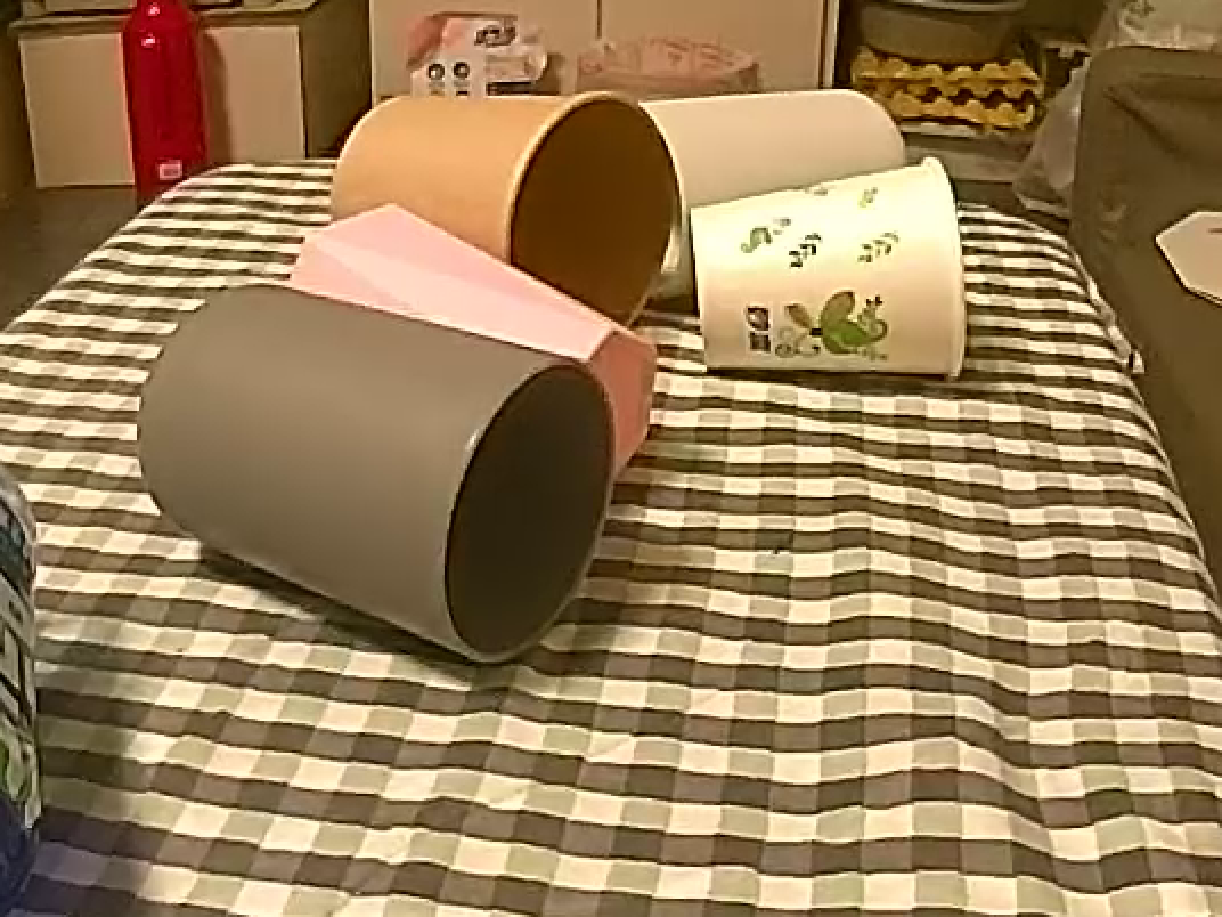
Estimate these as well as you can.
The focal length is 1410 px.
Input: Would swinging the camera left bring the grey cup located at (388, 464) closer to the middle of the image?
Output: Yes.
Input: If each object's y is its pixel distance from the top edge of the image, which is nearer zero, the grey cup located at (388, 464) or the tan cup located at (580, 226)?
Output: The tan cup.
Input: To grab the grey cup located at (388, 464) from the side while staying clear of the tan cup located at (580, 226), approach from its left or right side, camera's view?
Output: Left.
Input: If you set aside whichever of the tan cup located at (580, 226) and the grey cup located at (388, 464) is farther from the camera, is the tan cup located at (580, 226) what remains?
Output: No.
